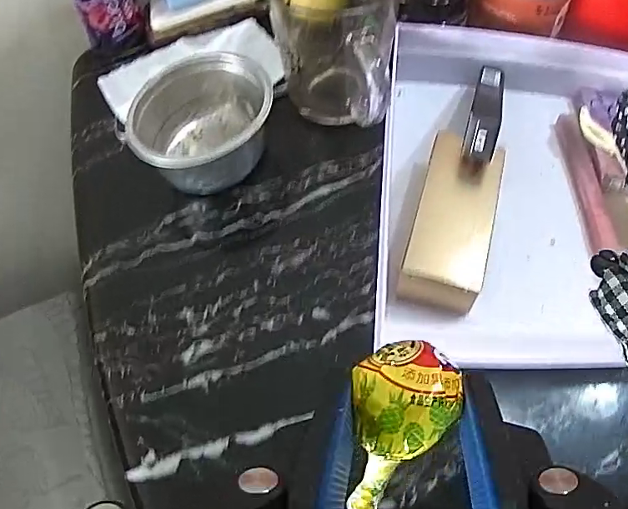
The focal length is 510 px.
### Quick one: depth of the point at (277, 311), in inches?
About 11.9 inches from the camera.

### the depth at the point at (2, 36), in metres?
0.402 metres.

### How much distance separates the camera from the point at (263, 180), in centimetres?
That's 34.9 centimetres.

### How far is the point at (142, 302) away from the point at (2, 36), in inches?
Just about 12.8 inches.

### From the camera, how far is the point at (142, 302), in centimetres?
It's roughly 31.4 centimetres from the lens.

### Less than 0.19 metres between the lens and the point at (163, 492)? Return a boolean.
False

